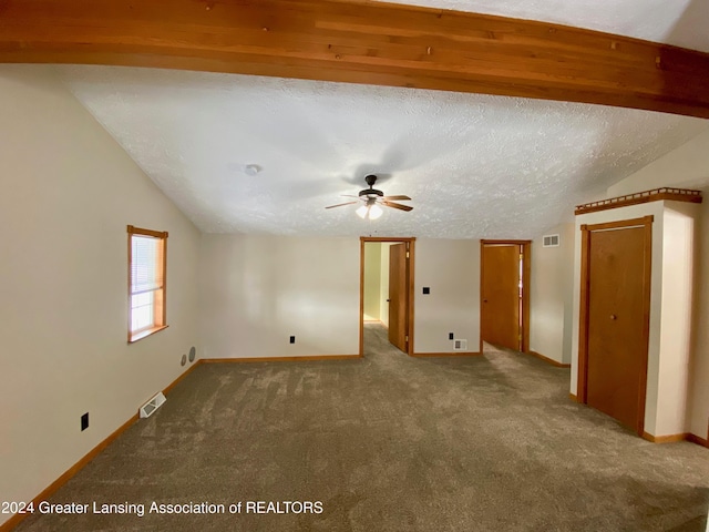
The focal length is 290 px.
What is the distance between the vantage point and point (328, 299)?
4.85m

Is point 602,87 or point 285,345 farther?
point 285,345

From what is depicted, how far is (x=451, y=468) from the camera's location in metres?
2.22

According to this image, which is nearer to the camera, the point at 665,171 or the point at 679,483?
the point at 679,483

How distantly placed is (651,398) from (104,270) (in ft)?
16.0

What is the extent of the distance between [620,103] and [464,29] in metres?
1.06

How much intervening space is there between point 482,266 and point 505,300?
3.29ft

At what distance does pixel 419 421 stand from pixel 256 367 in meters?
2.59

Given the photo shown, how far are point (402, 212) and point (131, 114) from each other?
9.88 ft

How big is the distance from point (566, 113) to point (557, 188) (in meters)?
1.45

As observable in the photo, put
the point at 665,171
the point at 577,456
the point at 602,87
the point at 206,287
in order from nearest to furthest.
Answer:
the point at 602,87, the point at 577,456, the point at 665,171, the point at 206,287

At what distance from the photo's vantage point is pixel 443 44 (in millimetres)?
1447

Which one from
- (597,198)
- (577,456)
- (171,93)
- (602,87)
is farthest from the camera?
(597,198)

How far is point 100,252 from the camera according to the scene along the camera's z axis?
2.39m

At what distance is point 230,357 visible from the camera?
4.61 m

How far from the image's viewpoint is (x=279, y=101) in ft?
6.68

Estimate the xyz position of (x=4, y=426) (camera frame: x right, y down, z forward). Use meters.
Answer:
(-1.97, 0.90, 1.65)

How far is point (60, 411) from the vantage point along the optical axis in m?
2.02

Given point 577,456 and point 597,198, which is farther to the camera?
point 597,198

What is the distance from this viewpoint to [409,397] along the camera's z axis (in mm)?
3424

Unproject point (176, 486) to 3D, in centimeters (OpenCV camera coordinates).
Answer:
(-123, 152, 203)

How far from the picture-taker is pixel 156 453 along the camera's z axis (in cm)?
236

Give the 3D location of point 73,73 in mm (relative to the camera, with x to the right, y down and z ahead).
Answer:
(-1826, -1250, 1905)
